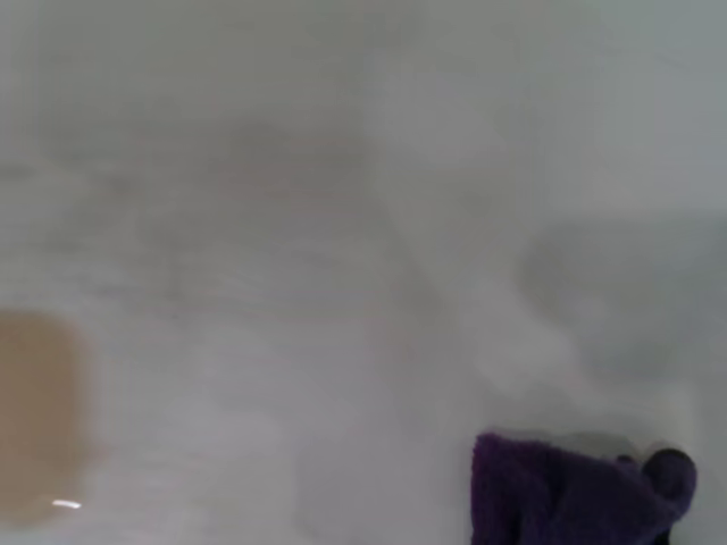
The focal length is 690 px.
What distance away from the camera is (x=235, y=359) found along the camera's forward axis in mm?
233

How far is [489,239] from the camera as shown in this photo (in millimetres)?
238

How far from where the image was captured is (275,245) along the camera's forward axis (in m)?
0.236

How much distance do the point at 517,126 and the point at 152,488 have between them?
17.5cm

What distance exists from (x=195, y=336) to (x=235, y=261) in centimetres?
2.9

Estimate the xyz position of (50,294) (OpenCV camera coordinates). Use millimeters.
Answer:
(-110, 7, 238)

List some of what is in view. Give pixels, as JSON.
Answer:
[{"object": "rag", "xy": [568, 495]}]

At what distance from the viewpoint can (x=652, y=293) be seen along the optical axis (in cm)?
23.9

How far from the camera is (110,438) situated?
231 millimetres

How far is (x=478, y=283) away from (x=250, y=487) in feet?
0.336

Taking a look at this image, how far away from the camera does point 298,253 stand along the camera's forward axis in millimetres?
236

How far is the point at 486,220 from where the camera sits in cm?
23.8

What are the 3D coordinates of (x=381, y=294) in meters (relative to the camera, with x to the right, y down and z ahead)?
(0.003, 0.007, 0.235)

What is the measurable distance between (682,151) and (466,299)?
0.093 metres

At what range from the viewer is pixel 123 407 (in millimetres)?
232
